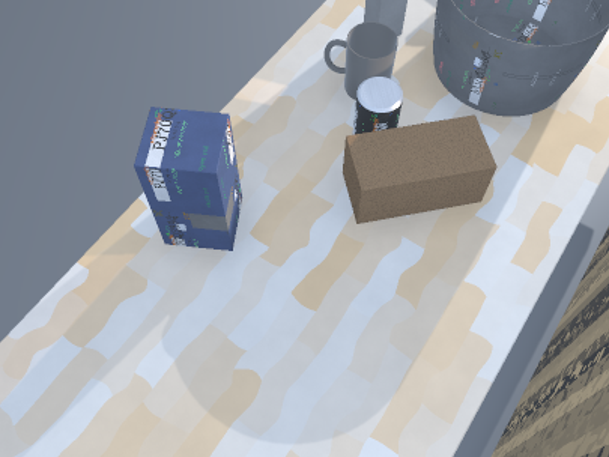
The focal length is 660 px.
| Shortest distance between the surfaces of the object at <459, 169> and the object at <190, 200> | 15.7 cm |
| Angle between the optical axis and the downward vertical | 28° |
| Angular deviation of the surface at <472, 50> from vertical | 2° |
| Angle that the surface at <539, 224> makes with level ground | 0° |
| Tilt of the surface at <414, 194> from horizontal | 90° |
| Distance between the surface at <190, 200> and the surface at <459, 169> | 36.5 cm |
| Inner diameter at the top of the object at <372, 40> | 7.5 cm |
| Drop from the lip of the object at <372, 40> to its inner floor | 9.9 cm |
